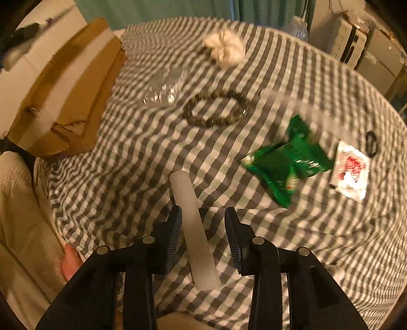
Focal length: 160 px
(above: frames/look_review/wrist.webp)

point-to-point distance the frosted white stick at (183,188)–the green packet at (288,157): 103mm
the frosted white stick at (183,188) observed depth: 155mm
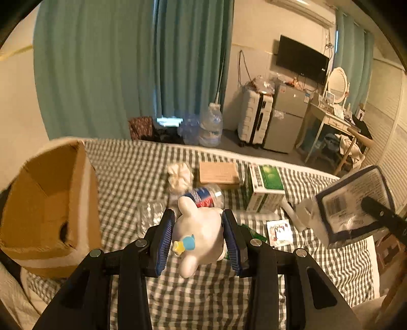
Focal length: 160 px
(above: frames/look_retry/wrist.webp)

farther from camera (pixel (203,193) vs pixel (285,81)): pixel (285,81)
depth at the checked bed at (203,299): 210mm
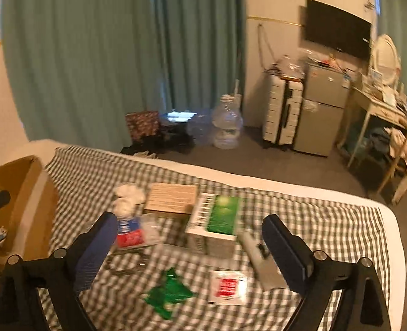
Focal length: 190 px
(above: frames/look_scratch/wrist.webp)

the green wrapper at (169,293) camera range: 241mm
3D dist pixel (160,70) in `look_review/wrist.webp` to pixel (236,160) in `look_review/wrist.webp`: 220mm
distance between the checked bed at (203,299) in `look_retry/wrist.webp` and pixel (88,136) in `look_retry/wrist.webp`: 1125mm
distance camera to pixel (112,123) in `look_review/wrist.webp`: 215mm
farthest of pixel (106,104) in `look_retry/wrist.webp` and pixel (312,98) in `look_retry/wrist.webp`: pixel (312,98) in `look_retry/wrist.webp`
